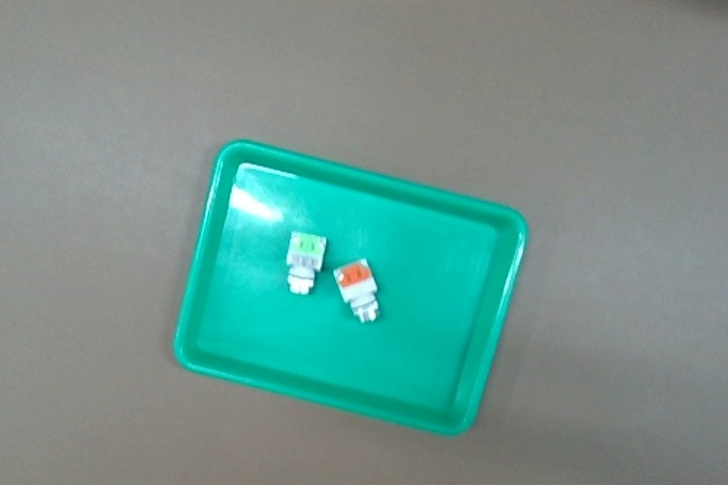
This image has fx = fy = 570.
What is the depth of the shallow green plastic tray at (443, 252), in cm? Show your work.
True span ≈ 33.5 cm
Opposite edges: (196, 250), (499, 327)
Span in the image = √((499 − 196)² + (327 − 250)²) = 313 px
Distance = focal length × true span / span in the image = 570 × 33.5 / 313 = 61.0 cm
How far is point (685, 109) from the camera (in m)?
0.598
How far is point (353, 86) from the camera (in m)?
0.600
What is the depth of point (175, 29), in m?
0.596
